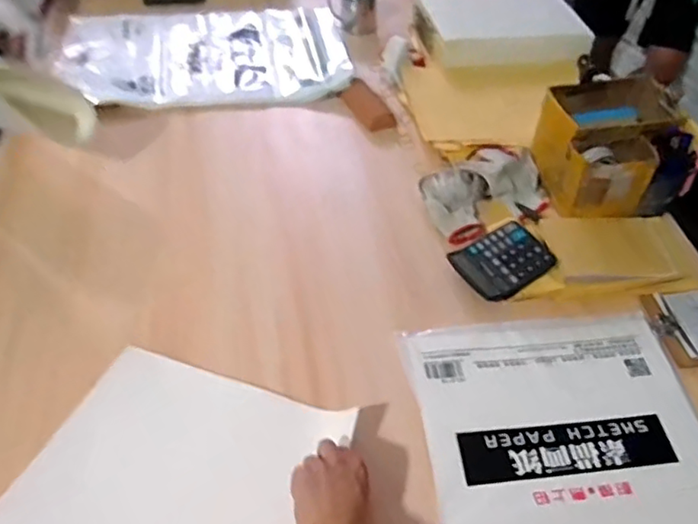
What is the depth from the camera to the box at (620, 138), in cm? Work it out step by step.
Edge pixels: (530, 150), (684, 150)
Real size across the view ≈ 28.2 cm
Size in pixels = 684 - 530 = 154 px
Focal length ≈ 590 px
Distance from the camera = focal length × real size / size in pixels = 590 × 28.2 / 154 = 108.0 cm
